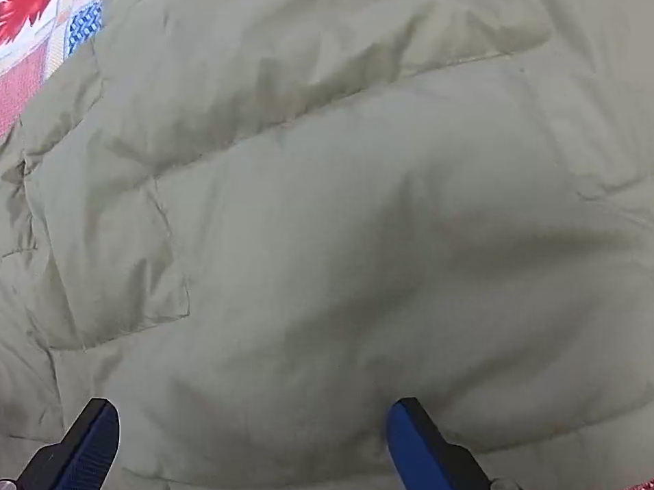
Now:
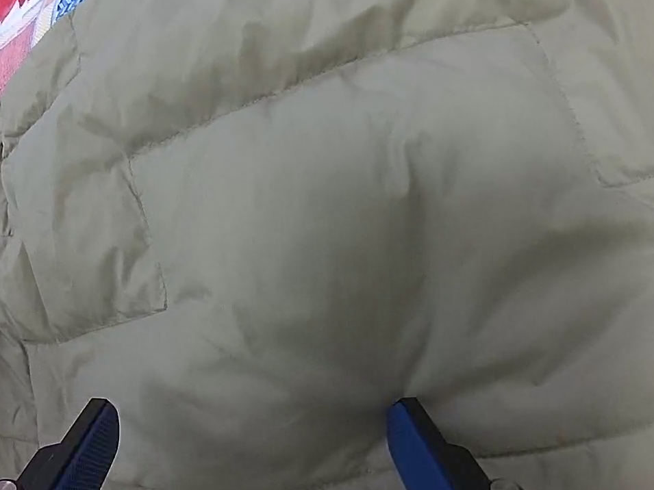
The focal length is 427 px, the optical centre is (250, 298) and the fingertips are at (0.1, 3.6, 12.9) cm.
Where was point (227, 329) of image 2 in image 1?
[242, 333]
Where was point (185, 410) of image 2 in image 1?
[203, 409]
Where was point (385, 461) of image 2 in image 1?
[385, 460]
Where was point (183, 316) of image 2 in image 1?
[204, 321]
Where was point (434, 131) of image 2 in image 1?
[429, 155]
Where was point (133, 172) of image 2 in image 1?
[159, 192]
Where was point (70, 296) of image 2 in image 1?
[99, 305]
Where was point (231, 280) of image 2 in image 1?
[246, 288]
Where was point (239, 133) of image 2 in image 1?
[255, 157]
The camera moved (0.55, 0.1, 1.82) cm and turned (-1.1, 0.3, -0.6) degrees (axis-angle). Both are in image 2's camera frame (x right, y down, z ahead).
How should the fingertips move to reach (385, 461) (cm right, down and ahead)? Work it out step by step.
Same point in image 1: (385, 460)
Lens distortion: too large to triangulate
Depth ~ 12.8 cm
Right of the camera ~ 4.4 cm
Down from the camera ~ 5.4 cm
From the fingertips = (right, down, depth) - fingertips = (4.4, 5.4, 12.8) - (0.1, 3.6, 12.9) = (4.3, 1.8, -0.1) cm
Between the fingers? maybe
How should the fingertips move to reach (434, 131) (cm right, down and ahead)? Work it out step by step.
Same point in image 1: (429, 155)
Lens distortion: too large to triangulate
Depth ~ 9.5 cm
Right of the camera ~ 4.7 cm
Down from the camera ~ -4.3 cm
From the fingertips = (right, down, depth) - fingertips = (4.7, -4.3, 9.5) - (0.1, 3.6, 12.9) = (4.6, -7.9, -3.4) cm
Between the fingers? no
